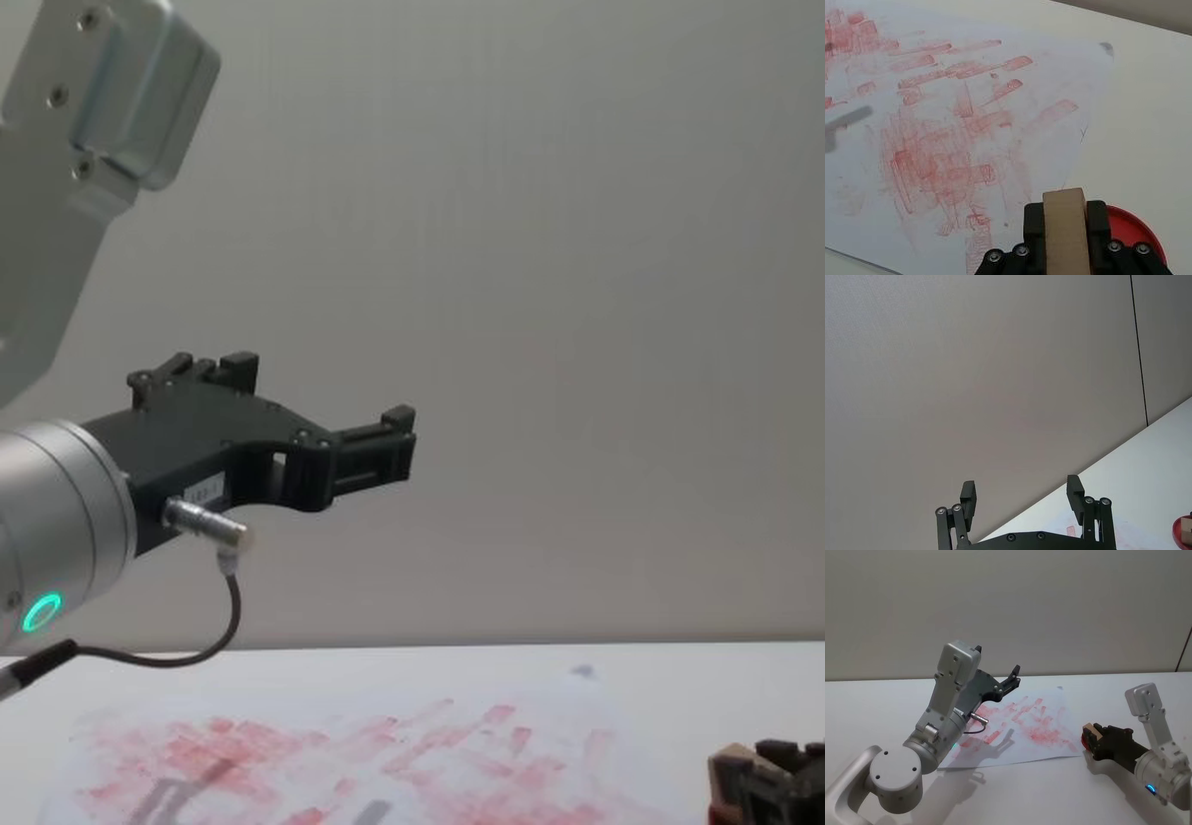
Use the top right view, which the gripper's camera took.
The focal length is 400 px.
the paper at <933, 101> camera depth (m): 0.280
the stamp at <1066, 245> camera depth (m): 0.156
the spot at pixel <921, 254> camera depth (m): 0.217
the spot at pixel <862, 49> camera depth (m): 0.318
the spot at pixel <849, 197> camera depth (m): 0.242
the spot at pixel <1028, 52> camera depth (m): 0.300
